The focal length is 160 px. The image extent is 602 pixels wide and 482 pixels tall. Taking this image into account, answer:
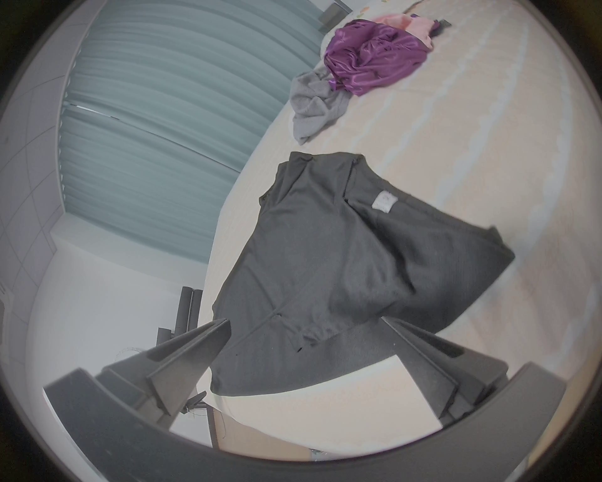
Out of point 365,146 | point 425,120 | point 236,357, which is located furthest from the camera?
point 236,357

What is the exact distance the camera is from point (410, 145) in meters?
0.14

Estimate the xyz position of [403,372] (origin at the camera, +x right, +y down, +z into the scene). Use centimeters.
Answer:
(7.5, 9.5, 8.5)

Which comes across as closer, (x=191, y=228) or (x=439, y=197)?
(x=439, y=197)

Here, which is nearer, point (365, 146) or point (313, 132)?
point (365, 146)

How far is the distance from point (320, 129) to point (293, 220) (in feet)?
0.74

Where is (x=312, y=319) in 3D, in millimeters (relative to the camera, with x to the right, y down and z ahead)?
(12, 79, 155)

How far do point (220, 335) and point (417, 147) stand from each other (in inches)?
9.18

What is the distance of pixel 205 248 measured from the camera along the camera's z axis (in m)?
2.20

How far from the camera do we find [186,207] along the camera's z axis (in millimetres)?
1671

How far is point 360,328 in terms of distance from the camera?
4.58 inches

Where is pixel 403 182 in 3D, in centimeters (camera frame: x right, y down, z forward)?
(10.3, -5.8, 14.0)

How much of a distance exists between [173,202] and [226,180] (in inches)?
28.92

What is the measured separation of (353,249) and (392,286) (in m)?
0.05

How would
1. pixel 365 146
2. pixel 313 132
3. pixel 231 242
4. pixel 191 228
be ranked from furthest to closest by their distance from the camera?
pixel 191 228 > pixel 231 242 > pixel 313 132 > pixel 365 146

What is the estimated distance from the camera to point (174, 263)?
2.06 metres

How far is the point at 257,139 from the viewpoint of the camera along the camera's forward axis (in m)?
1.33

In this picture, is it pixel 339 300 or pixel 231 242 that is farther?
pixel 231 242

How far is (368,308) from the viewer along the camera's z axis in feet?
0.38

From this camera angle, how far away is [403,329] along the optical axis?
0.217ft

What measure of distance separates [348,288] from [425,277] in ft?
0.21

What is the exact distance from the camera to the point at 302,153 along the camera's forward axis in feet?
0.96

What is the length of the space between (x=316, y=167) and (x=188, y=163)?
66.69 inches
